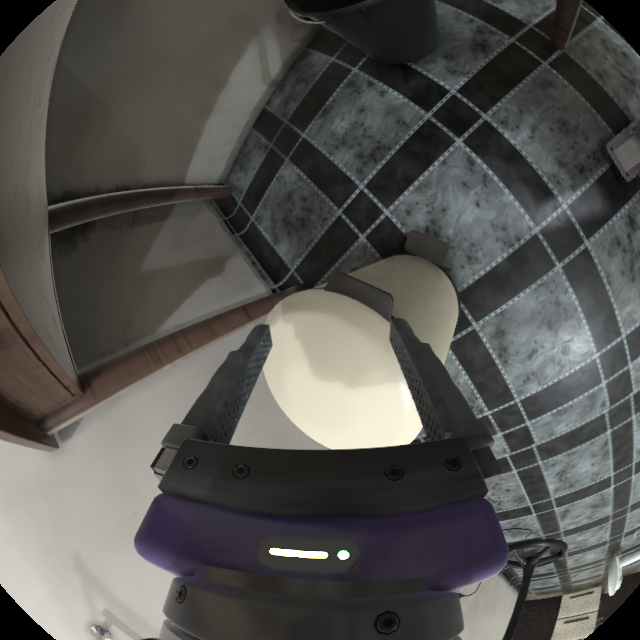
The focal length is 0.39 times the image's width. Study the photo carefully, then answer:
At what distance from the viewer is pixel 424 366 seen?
10.5 cm

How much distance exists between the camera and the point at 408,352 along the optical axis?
0.119 metres

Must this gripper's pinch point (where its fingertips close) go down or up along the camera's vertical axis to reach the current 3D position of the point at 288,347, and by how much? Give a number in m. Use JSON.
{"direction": "down", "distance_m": 0.024}

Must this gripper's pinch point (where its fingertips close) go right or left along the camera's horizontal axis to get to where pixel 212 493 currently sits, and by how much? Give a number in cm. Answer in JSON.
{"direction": "left", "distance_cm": 3.2}

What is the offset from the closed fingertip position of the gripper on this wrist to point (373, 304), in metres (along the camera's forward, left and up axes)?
(0.068, -0.045, 0.023)

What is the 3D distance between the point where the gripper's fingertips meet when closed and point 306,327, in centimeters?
10.2

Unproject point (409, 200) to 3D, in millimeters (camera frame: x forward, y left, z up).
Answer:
(485, -198, 264)

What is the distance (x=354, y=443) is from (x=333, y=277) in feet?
0.668

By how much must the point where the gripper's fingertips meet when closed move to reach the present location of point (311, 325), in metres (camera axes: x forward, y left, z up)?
(0.095, 0.016, 0.003)

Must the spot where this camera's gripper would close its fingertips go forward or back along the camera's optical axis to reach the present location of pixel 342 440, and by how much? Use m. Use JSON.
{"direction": "forward", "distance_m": 0.126}

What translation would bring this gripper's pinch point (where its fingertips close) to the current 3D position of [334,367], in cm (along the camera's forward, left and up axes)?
(8.6, -0.8, -4.0)

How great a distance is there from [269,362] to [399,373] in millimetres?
177

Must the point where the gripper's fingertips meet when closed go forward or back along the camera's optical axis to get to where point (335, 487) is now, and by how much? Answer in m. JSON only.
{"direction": "back", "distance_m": 0.121}

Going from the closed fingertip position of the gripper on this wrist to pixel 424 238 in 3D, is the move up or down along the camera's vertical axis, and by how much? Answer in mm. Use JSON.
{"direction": "up", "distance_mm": 174}

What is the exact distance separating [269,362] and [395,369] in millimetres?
174

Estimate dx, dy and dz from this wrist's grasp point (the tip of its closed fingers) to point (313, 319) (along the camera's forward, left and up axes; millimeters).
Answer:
(93, 13, 9)

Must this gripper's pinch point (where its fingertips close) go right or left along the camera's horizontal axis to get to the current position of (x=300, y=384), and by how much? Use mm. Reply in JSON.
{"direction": "left", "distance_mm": 30}

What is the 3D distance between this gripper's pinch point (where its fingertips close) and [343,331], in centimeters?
7.7

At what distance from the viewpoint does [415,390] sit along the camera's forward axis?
4.15 inches

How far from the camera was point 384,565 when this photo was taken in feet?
0.092
